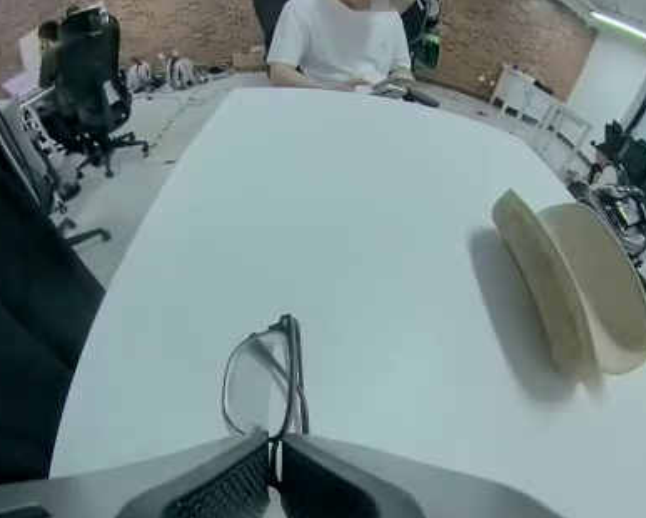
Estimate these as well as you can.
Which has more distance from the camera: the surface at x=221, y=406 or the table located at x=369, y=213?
The table located at x=369, y=213.
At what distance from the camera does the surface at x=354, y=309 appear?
16.1 centimetres.
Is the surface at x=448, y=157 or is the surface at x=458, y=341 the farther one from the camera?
The surface at x=448, y=157.
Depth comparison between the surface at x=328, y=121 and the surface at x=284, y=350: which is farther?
The surface at x=328, y=121.
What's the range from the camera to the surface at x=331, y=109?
38.8 centimetres.
